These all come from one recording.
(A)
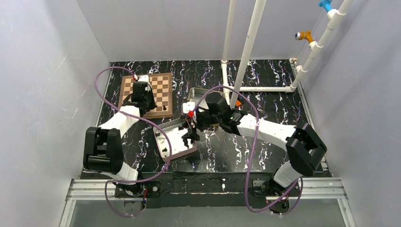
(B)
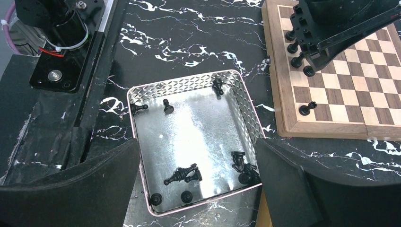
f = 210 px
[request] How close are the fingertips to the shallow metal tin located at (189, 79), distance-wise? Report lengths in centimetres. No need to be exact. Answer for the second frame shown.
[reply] 18
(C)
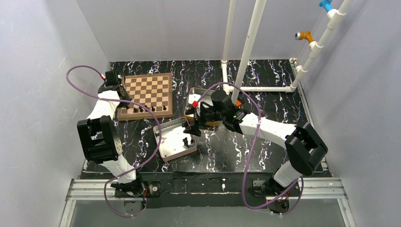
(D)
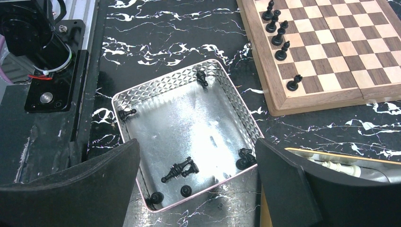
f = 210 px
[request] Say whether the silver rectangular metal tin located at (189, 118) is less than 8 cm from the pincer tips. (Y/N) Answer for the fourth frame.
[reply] N
